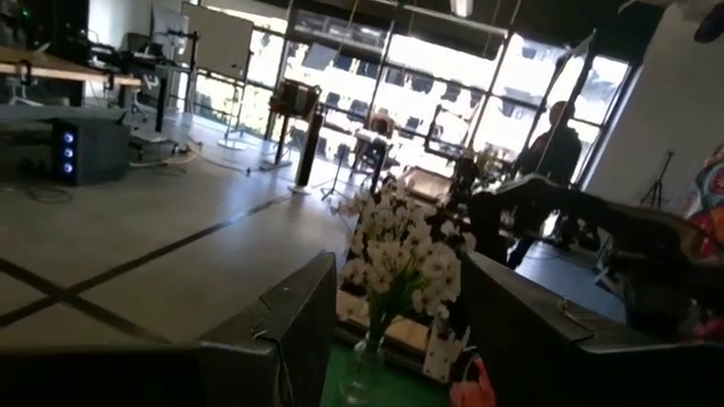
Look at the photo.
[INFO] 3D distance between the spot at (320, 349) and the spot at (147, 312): 7.0 ft
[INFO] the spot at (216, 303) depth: 6.8 ft
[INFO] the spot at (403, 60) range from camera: 15.6 ft
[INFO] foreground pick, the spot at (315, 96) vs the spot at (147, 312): The spot at (147, 312)
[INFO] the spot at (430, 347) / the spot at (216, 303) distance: 5.4 ft
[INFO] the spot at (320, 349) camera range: 0.3 ft
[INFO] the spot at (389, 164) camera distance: 15.0 ft
